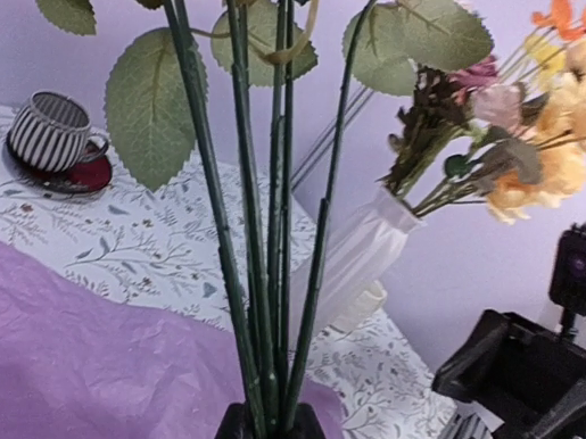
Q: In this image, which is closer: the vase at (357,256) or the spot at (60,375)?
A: The spot at (60,375)
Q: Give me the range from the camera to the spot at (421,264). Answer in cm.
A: About 82.8 cm
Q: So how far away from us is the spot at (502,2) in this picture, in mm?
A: About 742 mm
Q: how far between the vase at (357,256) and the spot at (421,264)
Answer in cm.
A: About 45.2 cm
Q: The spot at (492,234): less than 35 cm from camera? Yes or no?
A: No
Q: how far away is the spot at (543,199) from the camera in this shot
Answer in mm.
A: About 290 mm
